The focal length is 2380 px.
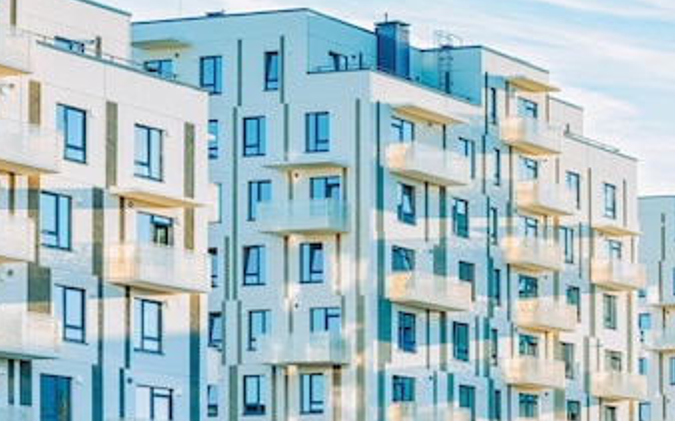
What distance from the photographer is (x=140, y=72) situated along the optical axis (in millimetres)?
75024

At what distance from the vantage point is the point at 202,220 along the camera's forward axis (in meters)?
77.6

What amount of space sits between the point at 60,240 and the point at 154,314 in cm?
522

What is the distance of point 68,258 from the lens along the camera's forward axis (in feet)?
235

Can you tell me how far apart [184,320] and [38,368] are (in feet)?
26.6

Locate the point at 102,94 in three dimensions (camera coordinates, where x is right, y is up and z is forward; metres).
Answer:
(-7.23, 3.57, 73.24)

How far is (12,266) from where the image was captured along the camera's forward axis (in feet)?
226

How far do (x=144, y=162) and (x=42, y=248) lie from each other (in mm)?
5779

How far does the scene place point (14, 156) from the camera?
221 ft

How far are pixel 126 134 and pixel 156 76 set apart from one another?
2.72m

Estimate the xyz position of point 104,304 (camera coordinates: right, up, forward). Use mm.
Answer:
(-7143, -2883, 72943)

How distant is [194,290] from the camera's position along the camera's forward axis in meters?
75.8

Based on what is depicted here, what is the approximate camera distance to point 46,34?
240ft

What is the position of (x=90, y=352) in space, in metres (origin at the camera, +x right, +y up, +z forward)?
(-7.49, -4.31, 72.12)

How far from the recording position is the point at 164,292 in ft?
248

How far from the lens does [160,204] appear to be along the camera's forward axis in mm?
75425

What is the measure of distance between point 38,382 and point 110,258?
537cm

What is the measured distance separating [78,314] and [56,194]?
12.4 feet
